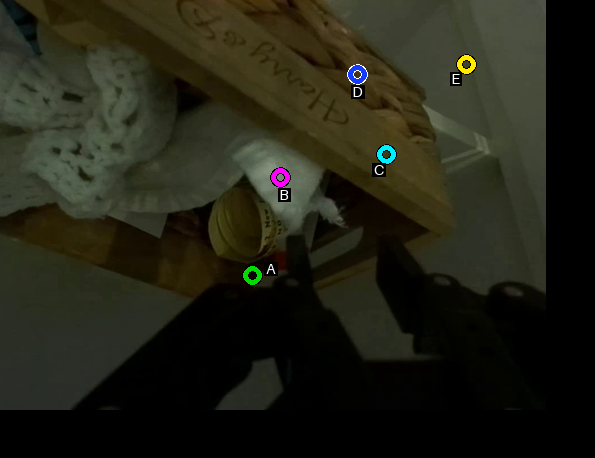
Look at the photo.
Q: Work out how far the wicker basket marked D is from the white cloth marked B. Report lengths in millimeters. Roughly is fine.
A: 82 mm
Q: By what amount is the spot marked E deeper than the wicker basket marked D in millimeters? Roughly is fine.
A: 203 mm
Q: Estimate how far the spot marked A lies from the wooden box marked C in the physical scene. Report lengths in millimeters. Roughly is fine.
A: 176 mm
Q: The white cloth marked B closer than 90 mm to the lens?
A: no
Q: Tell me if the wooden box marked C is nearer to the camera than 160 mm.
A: no
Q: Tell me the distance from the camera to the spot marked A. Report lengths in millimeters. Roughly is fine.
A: 342 mm
